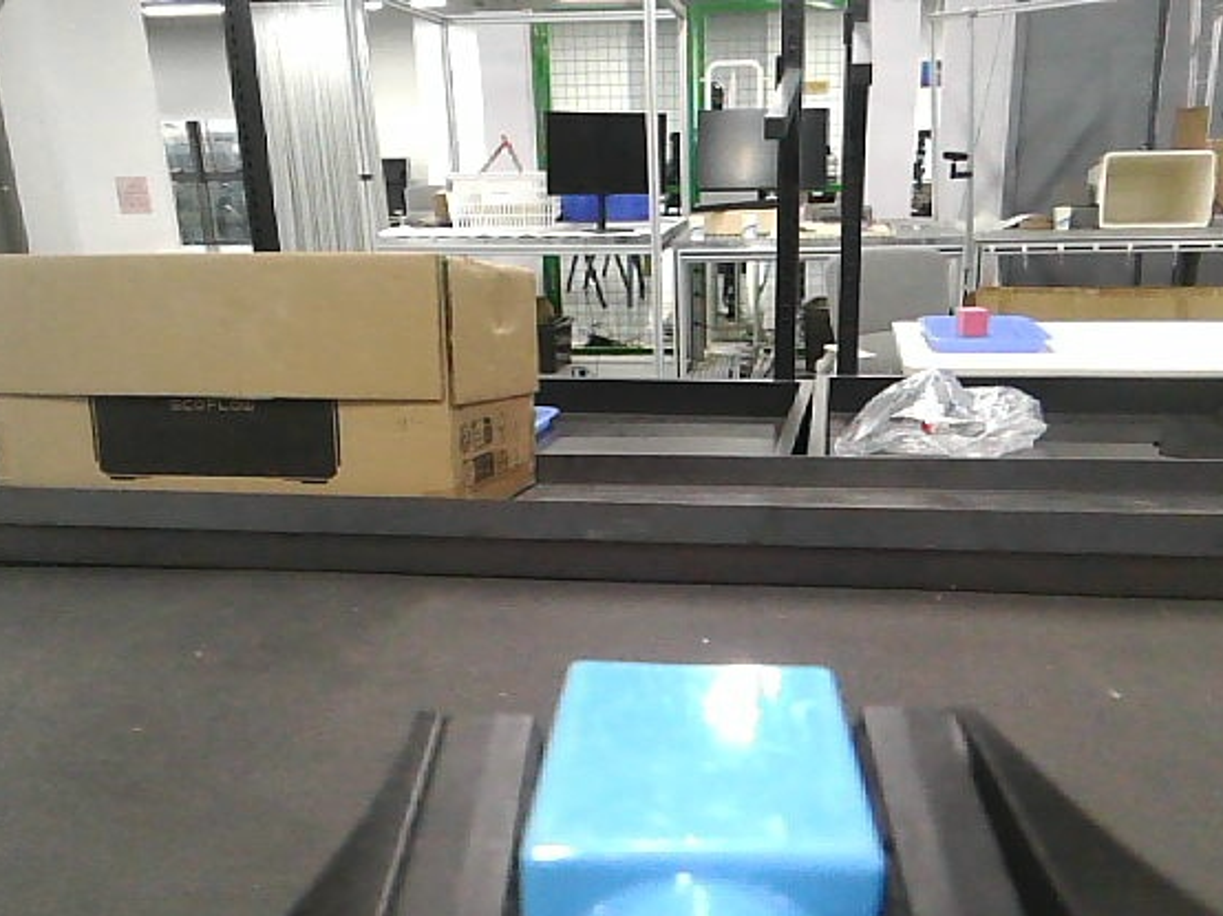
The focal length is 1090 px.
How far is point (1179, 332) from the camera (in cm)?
221.0
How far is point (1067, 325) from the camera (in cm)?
231.1
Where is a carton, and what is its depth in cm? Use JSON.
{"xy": [259, 374], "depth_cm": 99.0}
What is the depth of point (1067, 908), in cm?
8.1
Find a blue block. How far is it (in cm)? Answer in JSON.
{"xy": [705, 859], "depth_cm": 8.6}
